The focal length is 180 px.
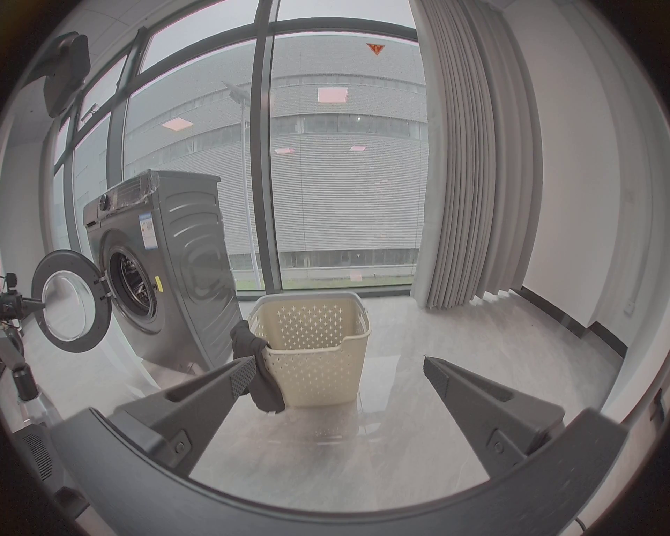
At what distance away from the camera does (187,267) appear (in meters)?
0.531

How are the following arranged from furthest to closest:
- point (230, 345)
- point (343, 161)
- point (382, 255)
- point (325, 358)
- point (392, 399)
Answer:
1. point (382, 255)
2. point (343, 161)
3. point (230, 345)
4. point (392, 399)
5. point (325, 358)

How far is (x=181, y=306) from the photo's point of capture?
19.37 inches

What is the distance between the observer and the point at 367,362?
759 millimetres

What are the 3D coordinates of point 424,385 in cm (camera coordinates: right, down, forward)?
(36.5, 48.8, 61.6)

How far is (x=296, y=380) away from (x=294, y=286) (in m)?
0.888

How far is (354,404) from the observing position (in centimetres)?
57.0

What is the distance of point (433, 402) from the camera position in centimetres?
54.0

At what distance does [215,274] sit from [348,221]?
2.724ft

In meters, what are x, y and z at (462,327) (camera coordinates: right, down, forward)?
(0.766, 0.365, 0.933)

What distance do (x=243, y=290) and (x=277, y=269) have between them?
1.134ft

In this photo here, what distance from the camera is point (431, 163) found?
88.6 cm

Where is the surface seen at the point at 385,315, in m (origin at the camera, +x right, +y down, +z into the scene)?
(0.314, 0.306, 1.099)

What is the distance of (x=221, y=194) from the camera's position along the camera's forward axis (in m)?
1.047

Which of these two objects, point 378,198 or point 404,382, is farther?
point 378,198

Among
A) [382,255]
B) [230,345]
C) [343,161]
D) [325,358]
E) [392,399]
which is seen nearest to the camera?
[325,358]

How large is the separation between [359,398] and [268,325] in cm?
44.9

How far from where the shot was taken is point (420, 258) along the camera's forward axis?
3.654ft

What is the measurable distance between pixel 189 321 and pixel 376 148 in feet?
4.274

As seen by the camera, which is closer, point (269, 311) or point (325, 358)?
point (325, 358)

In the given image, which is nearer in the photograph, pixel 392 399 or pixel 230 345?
pixel 392 399

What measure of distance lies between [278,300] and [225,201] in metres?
0.875

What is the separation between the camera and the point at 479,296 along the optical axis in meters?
1.139
